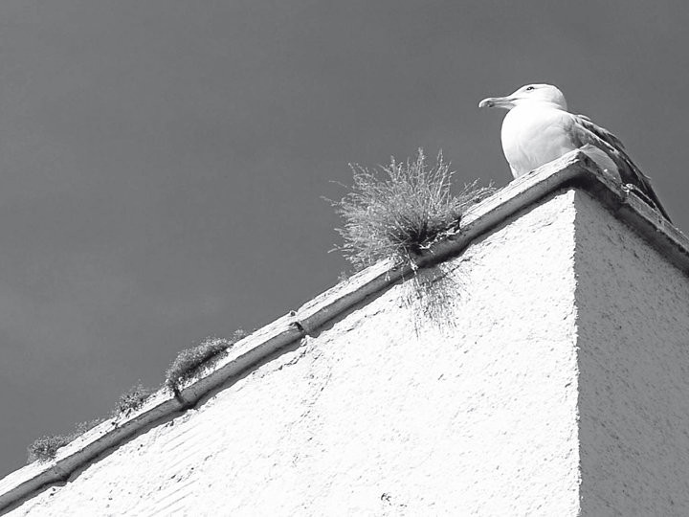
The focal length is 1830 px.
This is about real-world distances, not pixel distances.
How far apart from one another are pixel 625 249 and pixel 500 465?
1.35 meters

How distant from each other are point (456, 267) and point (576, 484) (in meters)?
1.67

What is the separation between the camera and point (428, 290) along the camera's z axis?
351 inches

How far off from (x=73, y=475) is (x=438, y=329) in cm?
285

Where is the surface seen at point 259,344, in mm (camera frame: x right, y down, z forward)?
(-453, 458, 9750)

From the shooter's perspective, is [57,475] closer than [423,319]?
No

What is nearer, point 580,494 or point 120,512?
point 580,494

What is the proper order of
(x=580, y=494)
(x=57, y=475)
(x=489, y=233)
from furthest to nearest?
(x=57, y=475) → (x=489, y=233) → (x=580, y=494)

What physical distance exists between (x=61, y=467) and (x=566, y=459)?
387cm

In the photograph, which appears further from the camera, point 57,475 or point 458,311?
point 57,475

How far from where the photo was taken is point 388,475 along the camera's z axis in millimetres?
8490

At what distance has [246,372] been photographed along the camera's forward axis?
32.3 feet

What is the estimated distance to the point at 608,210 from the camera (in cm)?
866

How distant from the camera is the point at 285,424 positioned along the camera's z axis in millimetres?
9285

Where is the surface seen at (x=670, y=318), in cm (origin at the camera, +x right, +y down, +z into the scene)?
(156, 29, 875)

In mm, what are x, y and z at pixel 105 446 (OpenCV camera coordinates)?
(-1360, 1071, 10372)

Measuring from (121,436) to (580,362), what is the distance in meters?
3.37

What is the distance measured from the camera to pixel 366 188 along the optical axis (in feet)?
30.0

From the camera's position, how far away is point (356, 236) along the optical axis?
9316mm

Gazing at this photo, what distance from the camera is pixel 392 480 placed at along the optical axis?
845 cm

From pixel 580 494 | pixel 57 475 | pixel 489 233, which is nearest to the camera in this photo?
pixel 580 494

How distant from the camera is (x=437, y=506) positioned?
8120 millimetres

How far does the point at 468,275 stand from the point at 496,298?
0.30m
